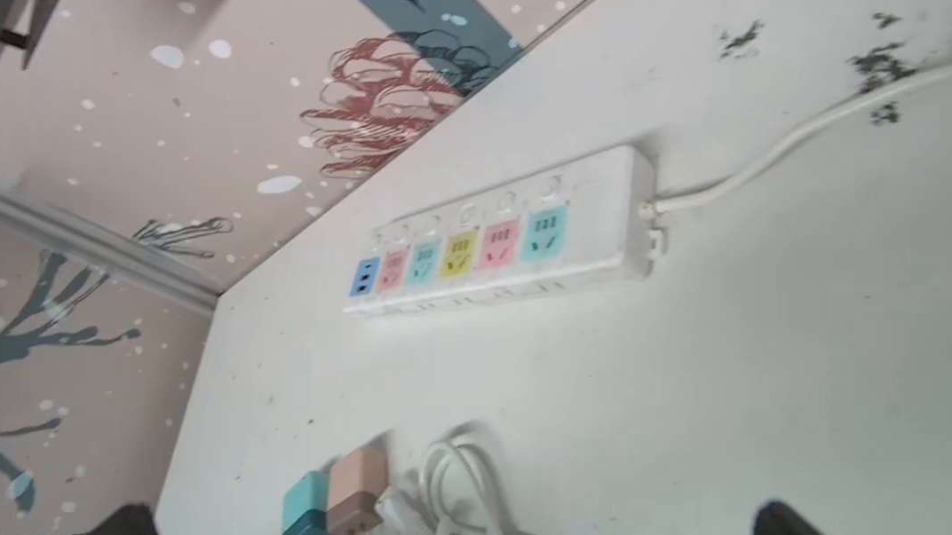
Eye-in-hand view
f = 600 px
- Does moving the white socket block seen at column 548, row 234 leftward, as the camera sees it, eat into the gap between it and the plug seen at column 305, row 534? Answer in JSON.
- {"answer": "yes"}
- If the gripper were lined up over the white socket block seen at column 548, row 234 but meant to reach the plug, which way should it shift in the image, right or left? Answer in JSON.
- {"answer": "left"}
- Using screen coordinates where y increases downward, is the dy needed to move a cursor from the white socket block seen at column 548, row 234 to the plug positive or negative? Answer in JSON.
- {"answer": "positive"}
